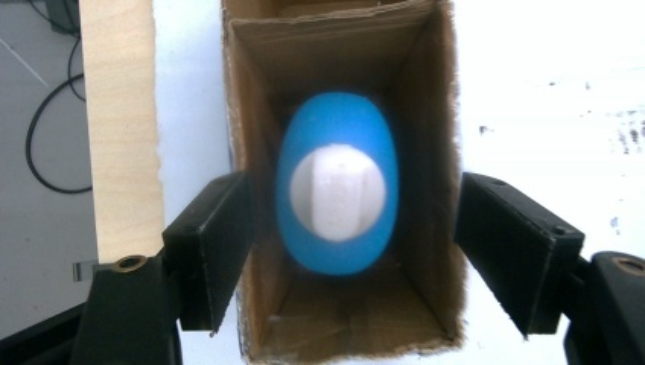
From the image, the width of the white cap is estimated at 3.0 centimeters.
